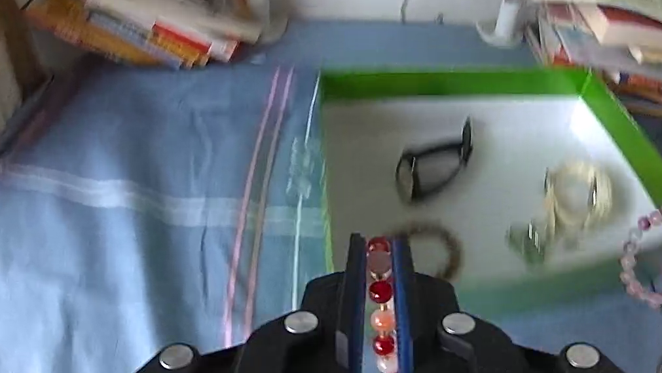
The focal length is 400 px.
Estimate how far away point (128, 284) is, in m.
0.248
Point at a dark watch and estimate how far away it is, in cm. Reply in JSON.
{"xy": [434, 162], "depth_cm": 35.2}
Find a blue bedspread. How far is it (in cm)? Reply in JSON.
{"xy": [113, 224], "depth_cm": 28.5}
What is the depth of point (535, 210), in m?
0.327
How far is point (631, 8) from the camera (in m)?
0.295
